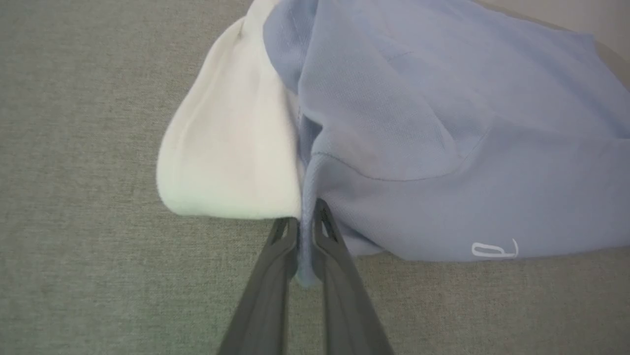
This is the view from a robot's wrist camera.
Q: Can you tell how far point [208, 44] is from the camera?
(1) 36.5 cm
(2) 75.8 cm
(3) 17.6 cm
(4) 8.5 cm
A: 3
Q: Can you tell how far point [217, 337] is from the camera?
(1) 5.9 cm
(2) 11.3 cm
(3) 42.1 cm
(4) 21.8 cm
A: 2
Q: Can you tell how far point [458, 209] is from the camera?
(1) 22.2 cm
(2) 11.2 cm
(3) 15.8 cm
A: 3
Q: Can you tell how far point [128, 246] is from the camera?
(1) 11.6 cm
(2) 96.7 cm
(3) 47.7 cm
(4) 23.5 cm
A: 1
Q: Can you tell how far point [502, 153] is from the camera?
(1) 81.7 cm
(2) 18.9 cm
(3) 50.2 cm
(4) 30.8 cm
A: 2
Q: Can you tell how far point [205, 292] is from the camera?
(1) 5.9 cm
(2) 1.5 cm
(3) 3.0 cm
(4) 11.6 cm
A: 4
